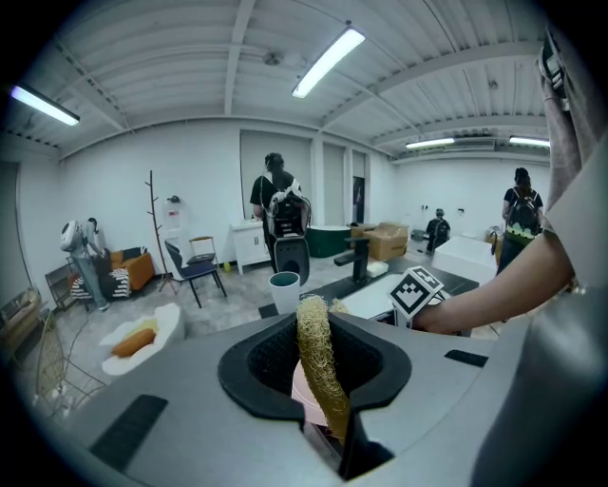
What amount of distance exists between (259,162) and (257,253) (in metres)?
1.769

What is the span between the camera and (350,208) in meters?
3.673

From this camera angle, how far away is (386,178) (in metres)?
4.173

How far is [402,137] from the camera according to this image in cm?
262.1

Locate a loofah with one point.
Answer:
(315, 357)

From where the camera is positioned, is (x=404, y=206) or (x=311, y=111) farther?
(x=404, y=206)

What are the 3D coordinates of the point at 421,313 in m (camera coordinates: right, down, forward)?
(0.201, 0.127, 0.205)

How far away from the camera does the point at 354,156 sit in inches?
141.21

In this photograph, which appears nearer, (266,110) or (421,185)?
(266,110)

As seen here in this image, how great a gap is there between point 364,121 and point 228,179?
3.041 metres

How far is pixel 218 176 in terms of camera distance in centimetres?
212.8

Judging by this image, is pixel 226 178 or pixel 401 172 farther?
pixel 401 172

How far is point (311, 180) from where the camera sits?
3.164m

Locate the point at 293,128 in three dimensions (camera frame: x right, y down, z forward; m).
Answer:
(-0.351, -2.421, 2.588)

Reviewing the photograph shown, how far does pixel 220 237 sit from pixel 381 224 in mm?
3184

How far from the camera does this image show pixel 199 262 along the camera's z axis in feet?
5.387

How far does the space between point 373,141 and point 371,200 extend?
5.521 feet

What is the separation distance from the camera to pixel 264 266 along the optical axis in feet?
8.038
